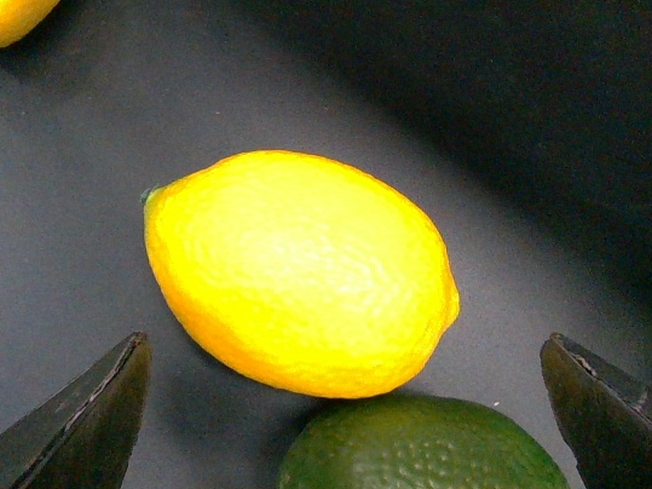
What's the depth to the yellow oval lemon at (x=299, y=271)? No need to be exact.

12 cm

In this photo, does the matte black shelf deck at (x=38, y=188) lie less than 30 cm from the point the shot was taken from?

yes

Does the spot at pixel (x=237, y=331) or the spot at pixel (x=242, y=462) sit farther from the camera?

the spot at pixel (x=242, y=462)

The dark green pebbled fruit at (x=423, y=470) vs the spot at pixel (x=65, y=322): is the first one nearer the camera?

yes

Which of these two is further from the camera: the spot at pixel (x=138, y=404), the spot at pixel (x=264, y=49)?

the spot at pixel (x=264, y=49)

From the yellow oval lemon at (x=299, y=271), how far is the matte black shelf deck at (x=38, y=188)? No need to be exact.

11 cm

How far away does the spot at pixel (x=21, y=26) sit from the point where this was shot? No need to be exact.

16 cm

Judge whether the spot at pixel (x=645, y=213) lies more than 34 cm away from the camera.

no

